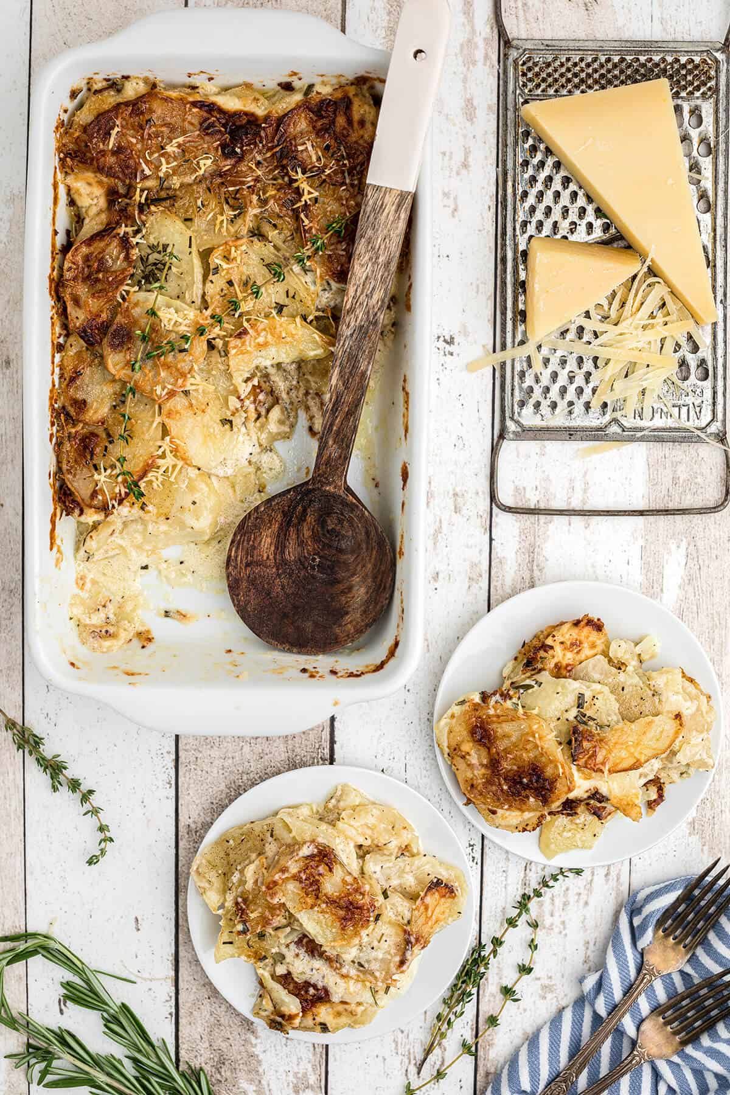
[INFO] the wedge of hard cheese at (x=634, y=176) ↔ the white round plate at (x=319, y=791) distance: 375 mm
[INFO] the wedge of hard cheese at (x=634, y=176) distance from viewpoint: 665 mm
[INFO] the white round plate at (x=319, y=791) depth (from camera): 695 mm
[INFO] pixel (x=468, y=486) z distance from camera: 705 mm
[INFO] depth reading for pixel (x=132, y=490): 621 mm
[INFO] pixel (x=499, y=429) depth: 697 mm
